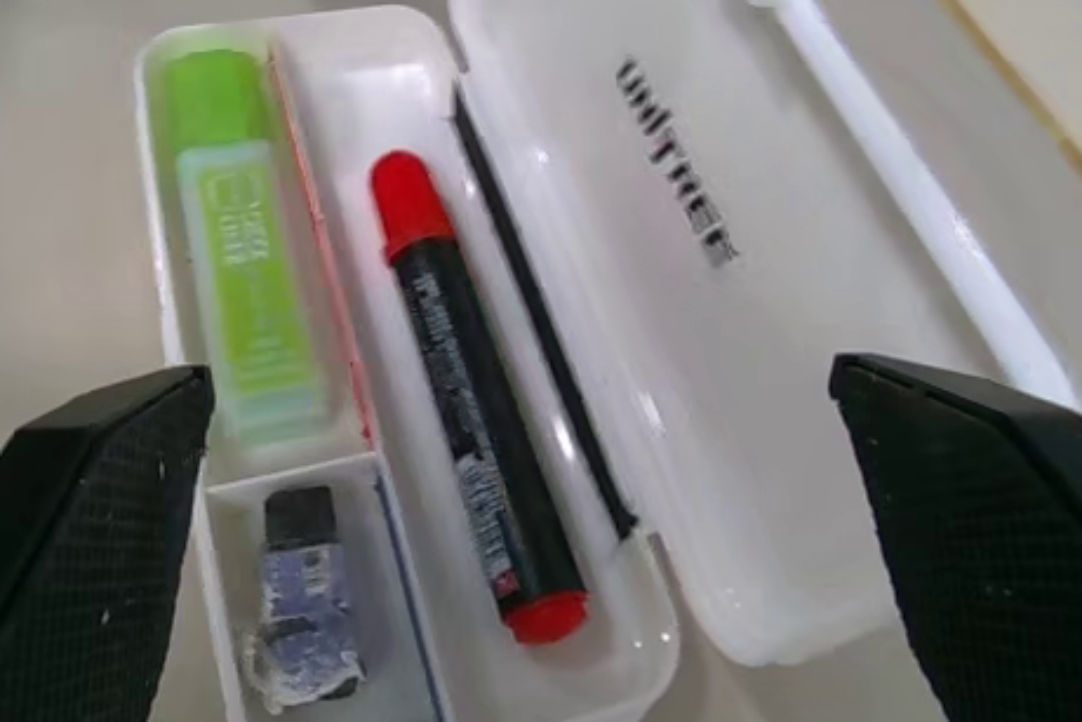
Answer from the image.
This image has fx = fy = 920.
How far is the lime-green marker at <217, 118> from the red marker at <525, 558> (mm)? Roughly 139 millimeters in a straight line.
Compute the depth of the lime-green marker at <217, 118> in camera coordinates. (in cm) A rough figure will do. Approximately 24 centimeters.
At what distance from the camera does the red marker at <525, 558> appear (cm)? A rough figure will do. Looks like 18 centimeters.
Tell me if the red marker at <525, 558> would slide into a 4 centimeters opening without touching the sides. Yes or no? Yes
